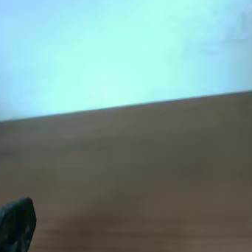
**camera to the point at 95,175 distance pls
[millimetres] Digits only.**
456

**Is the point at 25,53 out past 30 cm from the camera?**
Yes

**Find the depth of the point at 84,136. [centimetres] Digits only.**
58.9

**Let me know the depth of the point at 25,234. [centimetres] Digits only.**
9.2

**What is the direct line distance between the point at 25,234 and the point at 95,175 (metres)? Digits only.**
0.368

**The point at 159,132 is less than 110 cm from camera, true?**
Yes

